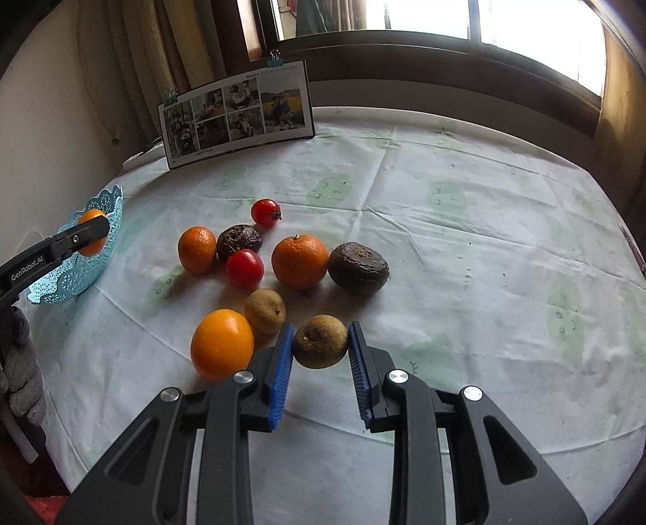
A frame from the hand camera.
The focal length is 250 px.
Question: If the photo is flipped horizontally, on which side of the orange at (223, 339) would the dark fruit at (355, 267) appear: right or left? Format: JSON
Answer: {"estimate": "left"}

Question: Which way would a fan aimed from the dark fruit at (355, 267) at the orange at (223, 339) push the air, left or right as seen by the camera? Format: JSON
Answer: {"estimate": "left"}

